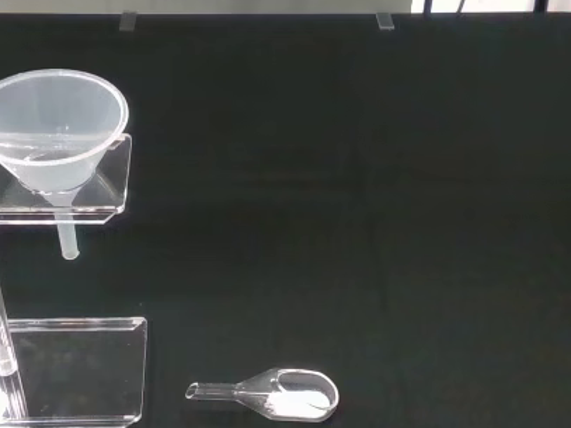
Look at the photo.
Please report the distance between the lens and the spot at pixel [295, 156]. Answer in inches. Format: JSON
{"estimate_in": 32.4}

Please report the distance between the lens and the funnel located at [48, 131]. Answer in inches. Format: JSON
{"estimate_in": 19.6}

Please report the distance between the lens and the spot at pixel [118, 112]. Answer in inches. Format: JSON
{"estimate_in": 18.8}

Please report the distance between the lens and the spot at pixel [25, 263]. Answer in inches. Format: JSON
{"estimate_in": 27.2}

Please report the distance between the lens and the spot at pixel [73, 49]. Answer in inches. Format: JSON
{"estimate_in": 37.3}

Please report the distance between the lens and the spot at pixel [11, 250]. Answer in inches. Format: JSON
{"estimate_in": 27.6}

